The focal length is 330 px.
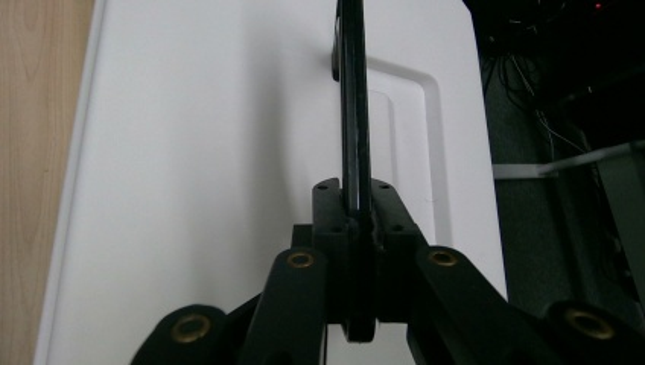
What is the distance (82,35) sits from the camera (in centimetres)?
31.2

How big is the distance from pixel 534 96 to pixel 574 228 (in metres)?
0.69

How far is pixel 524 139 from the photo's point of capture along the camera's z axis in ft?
5.23

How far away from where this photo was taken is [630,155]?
127.7 centimetres

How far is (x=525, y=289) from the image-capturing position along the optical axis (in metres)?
1.41

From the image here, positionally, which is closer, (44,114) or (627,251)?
(44,114)

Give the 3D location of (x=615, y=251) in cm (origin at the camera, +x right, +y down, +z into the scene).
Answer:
(149.7, 34.7, 166.7)

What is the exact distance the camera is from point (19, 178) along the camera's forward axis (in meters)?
0.27

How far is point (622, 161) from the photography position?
130.0 cm

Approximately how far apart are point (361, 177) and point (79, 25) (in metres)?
0.36

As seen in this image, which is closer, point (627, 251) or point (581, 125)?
point (627, 251)

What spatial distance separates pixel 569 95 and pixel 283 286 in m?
1.97

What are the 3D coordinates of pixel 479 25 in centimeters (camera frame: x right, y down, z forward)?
(72.4, -72.2, 149.3)

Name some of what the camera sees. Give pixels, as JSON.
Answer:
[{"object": "black handle", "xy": [350, 107]}]

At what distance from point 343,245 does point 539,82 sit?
6.682ft

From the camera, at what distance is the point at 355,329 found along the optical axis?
8.3 centimetres

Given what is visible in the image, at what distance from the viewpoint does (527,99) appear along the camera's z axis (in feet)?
5.41

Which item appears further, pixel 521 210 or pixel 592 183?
pixel 592 183
